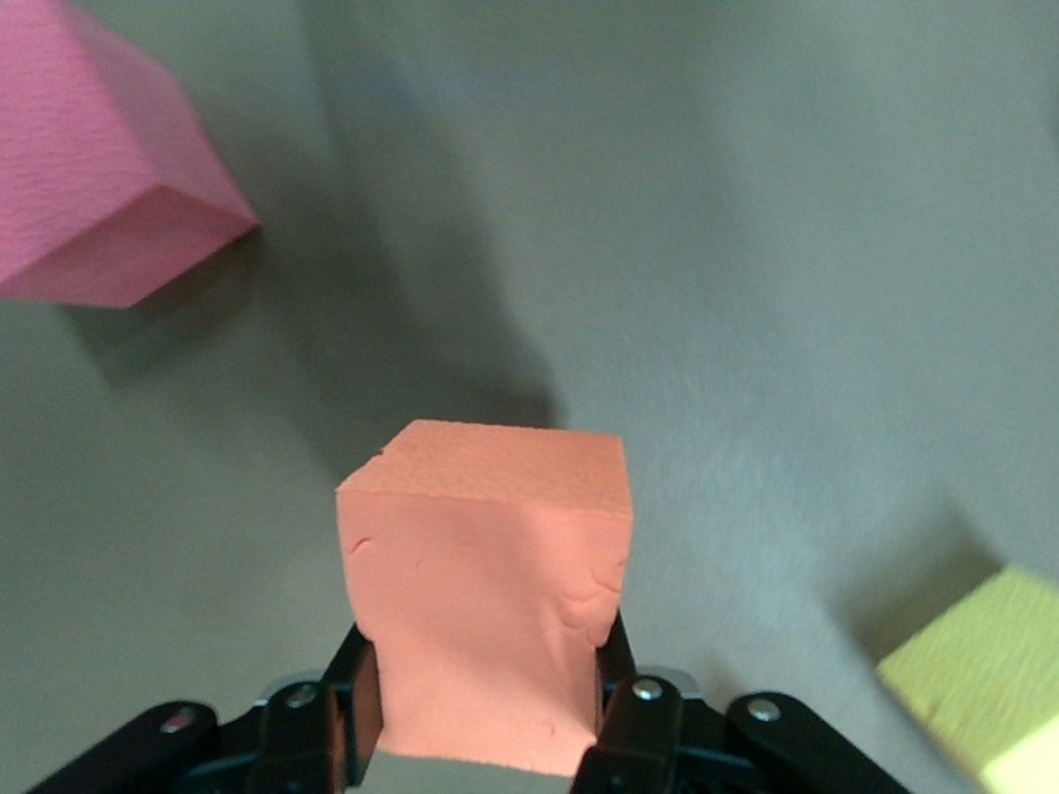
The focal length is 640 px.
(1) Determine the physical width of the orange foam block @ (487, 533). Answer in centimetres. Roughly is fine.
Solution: 5 cm
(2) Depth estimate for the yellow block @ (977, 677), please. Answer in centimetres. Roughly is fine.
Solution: 19 cm
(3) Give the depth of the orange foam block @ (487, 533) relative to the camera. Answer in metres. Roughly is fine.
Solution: 0.12 m
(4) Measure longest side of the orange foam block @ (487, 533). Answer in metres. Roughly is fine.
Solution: 0.08 m
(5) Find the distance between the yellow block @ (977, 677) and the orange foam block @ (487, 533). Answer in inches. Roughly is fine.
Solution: 7 in
